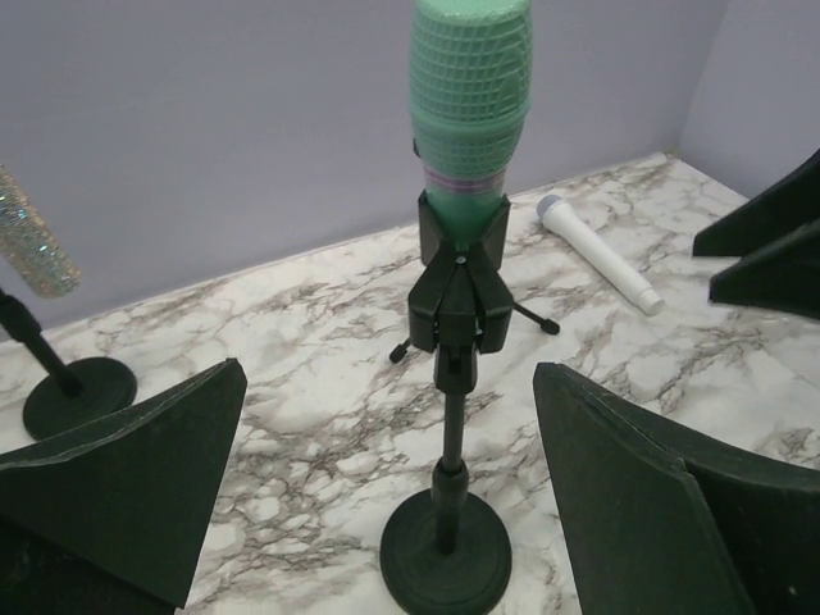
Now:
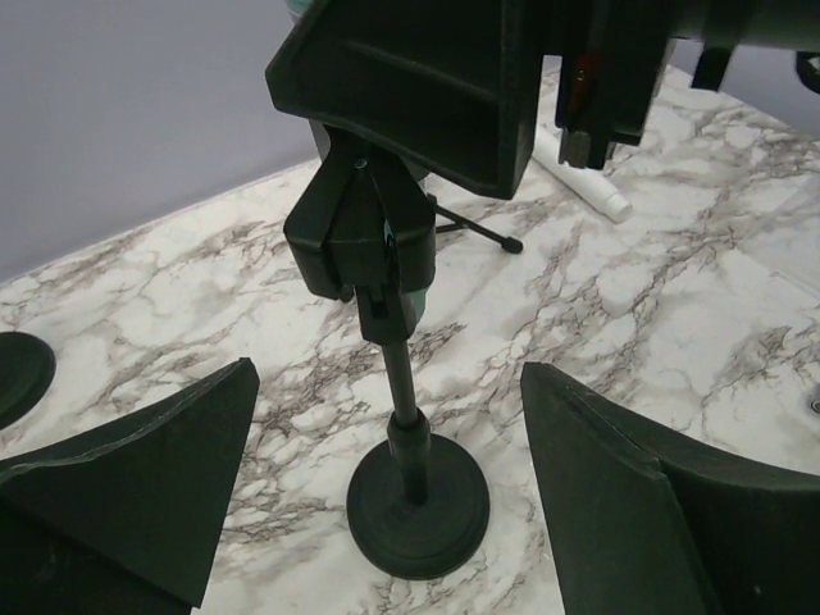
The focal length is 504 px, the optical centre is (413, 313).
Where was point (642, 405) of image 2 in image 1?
hidden
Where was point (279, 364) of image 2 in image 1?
[331, 412]
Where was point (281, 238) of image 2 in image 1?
[342, 300]
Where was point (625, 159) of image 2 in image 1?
[661, 258]
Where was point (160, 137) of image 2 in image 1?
[251, 204]
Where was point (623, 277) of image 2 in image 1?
[652, 366]
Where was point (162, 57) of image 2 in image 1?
[265, 141]
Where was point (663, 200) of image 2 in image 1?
[694, 298]
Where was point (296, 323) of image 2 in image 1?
[349, 377]
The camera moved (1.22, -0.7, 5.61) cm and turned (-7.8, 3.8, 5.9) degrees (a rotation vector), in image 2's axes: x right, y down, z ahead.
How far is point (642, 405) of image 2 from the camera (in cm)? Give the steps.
Same point in image 1: hidden, so can't triangulate
Depth by eye ≈ 43.1 cm
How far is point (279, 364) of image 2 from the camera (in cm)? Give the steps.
Same point in image 1: (331, 412)
Lens distortion: small
With the camera's turn undone = (331, 412) rotated by (7.8, -3.8, -5.9) degrees = (305, 353)
Parallax in x = 305 - 279 = 26 px
Pixels from centre = 305 - 413 = -108 px
Depth = (focal length × move right - pixels from centre × move ahead) / parallax = (504 × 1.22 - (-108) × 5.61) / 26 = (614.88 - (-605.88)) / 26 = 1220.76 / 26 = 47.0 cm
